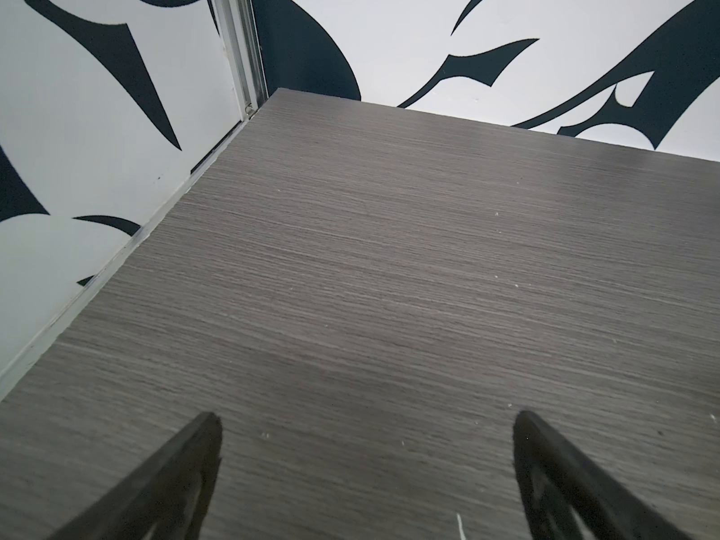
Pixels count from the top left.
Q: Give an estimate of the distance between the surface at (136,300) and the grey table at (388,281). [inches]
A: roughly 6.9 inches
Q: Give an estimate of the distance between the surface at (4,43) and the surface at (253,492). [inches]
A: roughly 11.0 inches
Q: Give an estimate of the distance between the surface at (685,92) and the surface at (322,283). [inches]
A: roughly 17.8 inches
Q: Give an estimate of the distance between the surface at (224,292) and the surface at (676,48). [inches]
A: roughly 19.6 inches
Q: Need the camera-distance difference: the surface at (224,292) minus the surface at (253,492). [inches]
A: That's about 2.7 inches.
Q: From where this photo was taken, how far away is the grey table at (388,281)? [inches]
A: That's 8.9 inches.
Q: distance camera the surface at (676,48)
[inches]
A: That's 12.5 inches.
